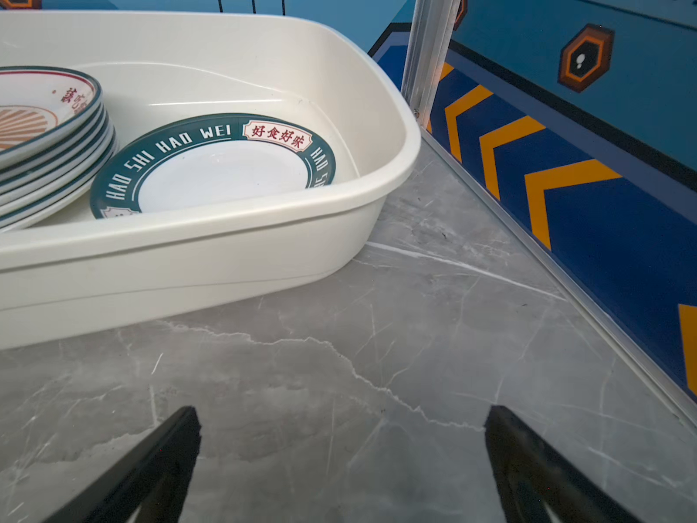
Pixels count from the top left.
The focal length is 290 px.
1. How far away from the viewer does the white plastic bin at pixel (137, 271) sit? Write numbers in words.
Thirteen centimetres
2. Quick sanity check: the spot at (436, 286) more than 12 centimetres out from the camera? True or false?
True
3. Of the spot at (472, 390) and the spot at (293, 242), which lies nearer to the camera?
The spot at (293, 242)
4. Estimate the distance from the camera to the spot at (197, 446). Write numbers in words.
Ten centimetres
